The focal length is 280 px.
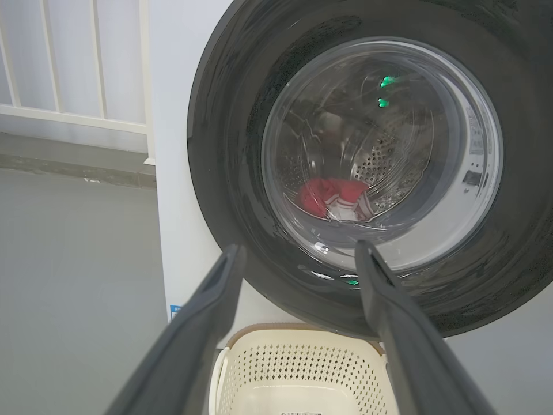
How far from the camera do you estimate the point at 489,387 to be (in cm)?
56.6

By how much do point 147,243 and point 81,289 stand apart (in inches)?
7.81

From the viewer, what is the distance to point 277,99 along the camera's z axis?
36.6 centimetres

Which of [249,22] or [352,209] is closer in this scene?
[249,22]

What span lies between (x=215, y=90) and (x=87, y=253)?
708 mm

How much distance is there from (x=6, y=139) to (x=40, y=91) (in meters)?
0.299

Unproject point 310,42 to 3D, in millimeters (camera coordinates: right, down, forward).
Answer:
(39, -190, 316)

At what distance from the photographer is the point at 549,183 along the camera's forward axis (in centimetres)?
25.8

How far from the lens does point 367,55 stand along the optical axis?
0.338 m

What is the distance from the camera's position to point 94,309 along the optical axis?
0.670 m

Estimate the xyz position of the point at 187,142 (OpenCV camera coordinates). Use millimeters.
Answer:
(-112, -82, 369)

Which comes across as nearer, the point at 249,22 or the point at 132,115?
the point at 249,22

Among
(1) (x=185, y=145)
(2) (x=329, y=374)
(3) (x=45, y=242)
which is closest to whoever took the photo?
(1) (x=185, y=145)

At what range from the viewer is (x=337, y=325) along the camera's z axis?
0.400 metres

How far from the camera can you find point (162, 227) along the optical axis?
0.459 m

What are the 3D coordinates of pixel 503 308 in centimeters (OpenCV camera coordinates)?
(27.4, 12.4, 31.1)

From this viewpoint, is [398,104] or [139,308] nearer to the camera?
[398,104]

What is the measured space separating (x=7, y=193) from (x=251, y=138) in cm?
107.2

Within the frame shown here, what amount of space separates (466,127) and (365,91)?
15.6 cm

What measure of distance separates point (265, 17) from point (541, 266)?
0.409m

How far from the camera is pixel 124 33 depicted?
95.7cm

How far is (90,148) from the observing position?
3.932 ft

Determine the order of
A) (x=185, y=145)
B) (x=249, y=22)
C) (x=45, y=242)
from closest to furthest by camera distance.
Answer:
(x=249, y=22)
(x=185, y=145)
(x=45, y=242)
